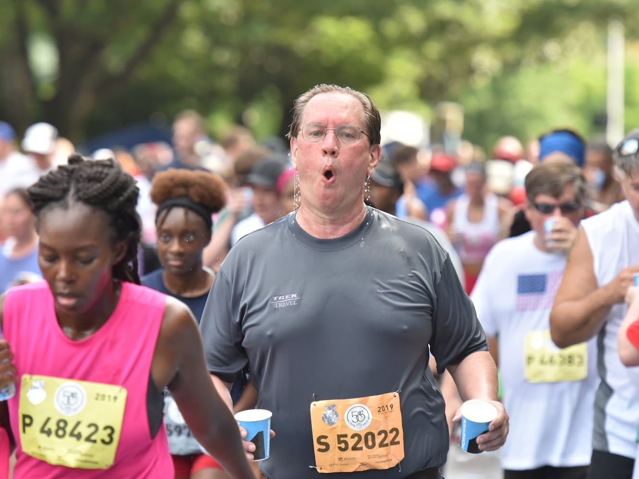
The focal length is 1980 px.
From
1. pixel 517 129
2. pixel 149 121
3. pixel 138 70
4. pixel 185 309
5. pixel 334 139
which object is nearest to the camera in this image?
pixel 185 309

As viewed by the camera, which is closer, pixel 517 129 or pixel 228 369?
pixel 228 369

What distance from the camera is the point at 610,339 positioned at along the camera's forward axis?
373 inches

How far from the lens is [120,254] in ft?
18.8

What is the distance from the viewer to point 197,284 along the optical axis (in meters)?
9.92

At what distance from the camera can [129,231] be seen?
5.76 metres

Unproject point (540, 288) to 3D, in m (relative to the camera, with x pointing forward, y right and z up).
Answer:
(10.79, 1.21, -0.27)

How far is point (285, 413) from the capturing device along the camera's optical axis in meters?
6.67

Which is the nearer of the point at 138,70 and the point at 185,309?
the point at 185,309

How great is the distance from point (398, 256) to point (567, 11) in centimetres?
4441

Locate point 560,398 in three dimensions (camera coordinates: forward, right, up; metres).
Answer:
(10.45, 1.27, -0.84)

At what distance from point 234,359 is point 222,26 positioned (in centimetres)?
3510

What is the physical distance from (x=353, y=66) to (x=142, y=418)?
4732 cm

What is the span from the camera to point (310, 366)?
260 inches

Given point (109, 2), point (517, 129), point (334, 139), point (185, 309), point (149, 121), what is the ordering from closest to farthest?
1. point (185, 309)
2. point (334, 139)
3. point (109, 2)
4. point (149, 121)
5. point (517, 129)

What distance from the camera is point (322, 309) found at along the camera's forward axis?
661cm

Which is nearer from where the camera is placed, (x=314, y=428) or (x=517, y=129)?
(x=314, y=428)

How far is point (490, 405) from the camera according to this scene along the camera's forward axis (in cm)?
645

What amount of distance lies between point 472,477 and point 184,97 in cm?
4331

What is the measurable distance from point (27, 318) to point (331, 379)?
1.33m

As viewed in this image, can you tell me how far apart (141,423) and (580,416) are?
17.1 ft

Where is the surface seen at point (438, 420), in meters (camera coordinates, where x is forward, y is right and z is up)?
(6.79, 0.41, -0.62)

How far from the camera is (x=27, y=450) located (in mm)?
5541
